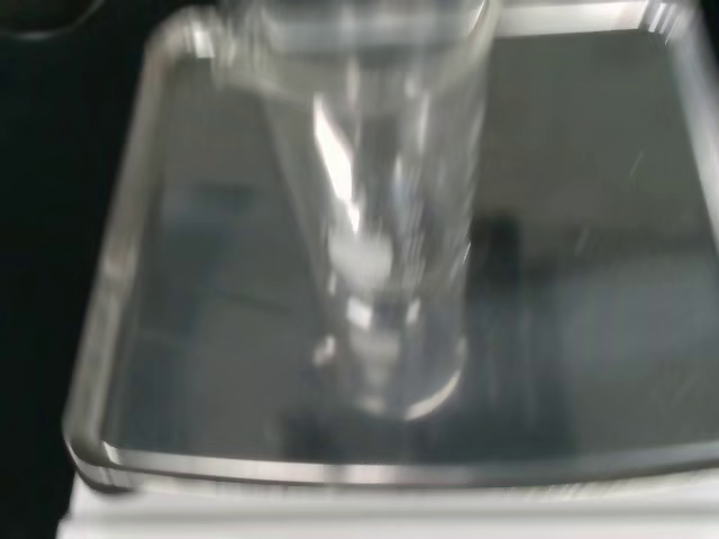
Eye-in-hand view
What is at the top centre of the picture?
A clear glass vessel

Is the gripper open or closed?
The gripper can't be seen in the photo, so I can't tell.

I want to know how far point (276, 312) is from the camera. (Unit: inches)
8.0

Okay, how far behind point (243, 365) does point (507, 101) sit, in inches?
1.3

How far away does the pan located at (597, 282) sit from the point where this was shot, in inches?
7.8

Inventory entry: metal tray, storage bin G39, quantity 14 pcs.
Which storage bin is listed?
The listed storage bin is G39.

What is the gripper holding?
No gripper is visible

